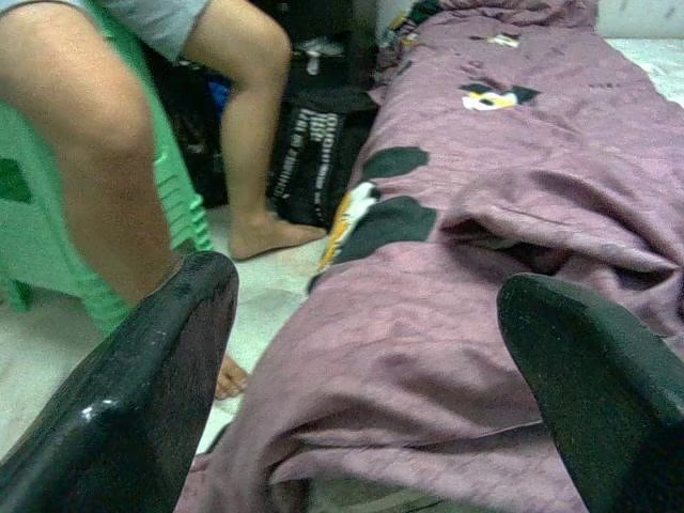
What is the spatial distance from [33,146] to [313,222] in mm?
633

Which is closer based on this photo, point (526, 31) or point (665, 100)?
point (665, 100)

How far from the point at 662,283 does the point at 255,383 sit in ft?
0.785

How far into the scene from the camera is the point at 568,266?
0.762 feet

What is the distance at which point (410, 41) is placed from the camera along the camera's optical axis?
1.226m

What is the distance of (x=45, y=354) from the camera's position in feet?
2.663

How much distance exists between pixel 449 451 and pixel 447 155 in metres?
0.359

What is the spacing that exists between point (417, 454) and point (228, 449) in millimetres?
184

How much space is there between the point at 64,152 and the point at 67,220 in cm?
11.5

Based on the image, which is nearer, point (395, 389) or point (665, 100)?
point (395, 389)

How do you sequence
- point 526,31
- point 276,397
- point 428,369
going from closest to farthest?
point 428,369
point 276,397
point 526,31

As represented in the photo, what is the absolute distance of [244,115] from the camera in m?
0.867

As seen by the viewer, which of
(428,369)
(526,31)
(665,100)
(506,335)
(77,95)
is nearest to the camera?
(506,335)

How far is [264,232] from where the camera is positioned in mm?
1008

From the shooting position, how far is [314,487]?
262 mm

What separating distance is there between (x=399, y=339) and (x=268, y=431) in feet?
0.295

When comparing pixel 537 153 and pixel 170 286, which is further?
pixel 537 153

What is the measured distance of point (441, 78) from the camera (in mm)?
802

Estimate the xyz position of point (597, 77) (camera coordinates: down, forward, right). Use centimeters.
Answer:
(-31.6, 77.0, 44.8)

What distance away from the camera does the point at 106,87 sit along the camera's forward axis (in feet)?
1.541

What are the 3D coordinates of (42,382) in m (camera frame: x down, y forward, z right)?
(0.221, 0.764, -0.529)

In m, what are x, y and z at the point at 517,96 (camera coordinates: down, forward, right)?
(-0.255, 0.698, 0.277)

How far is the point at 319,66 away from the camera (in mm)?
1106
